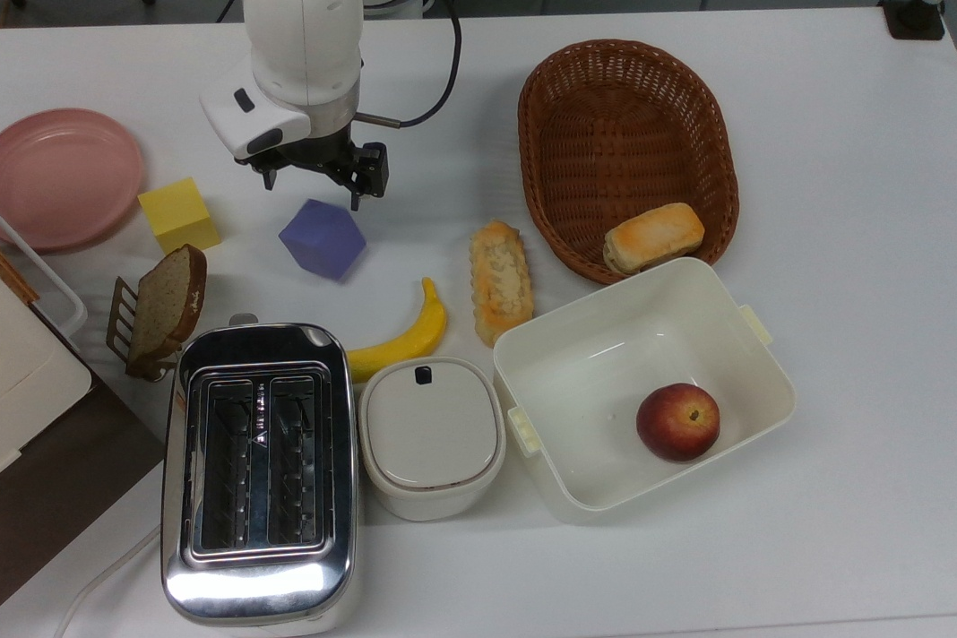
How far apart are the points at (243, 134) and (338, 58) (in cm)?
10.3
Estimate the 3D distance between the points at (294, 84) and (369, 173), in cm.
16.4
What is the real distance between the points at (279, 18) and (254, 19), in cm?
2.7
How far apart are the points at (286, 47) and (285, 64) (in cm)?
2.0
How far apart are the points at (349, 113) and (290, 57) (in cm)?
10.0
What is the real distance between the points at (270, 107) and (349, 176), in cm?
15.8
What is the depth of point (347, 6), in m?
0.550
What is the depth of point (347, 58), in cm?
60.5
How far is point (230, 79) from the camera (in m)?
0.644
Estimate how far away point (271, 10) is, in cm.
54.0
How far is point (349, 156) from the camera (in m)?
0.749
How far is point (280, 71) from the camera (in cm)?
60.1
